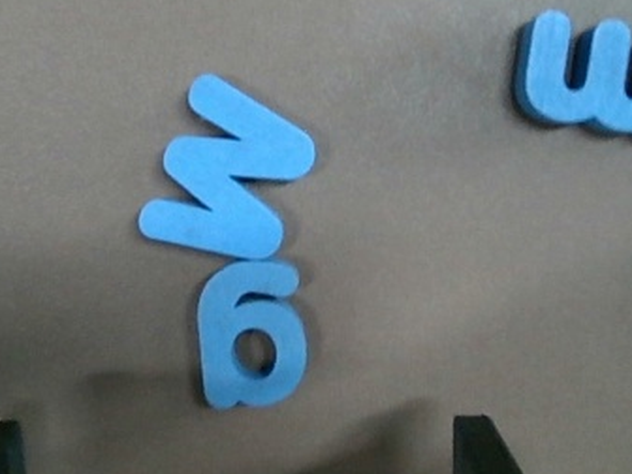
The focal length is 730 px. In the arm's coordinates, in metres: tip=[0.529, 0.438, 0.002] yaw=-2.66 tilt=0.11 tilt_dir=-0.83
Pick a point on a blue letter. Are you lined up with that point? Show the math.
Blue letter: at (232, 311)
Spot straight below the gripper: (242, 417)
Offset right in the image ≈ -0.001 m
Offset up in the image ≈ 0.026 m
Image right, in the arm's axes = (cos(yaw), sin(yaw)) = (cos(-2.66), sin(-2.66)) = (-0.886, -0.463)
Image up, in the arm's axes = (-sin(yaw), cos(yaw)) = (0.463, -0.886)
Move = offset right × image right + offset up × image up = -0.001 × (-0.886, -0.463) + 0.026 × (0.463, -0.886) = (0.013, -0.023) m
New position = tip + move = (0.529, 0.438) + (0.013, -0.023) = (0.542, 0.415) m
Distance to move = √(0.013² + (-0.023)²) = 0.026 m
Lined up (within 0.02 m)? 0.026 ≥ 0.02, so no
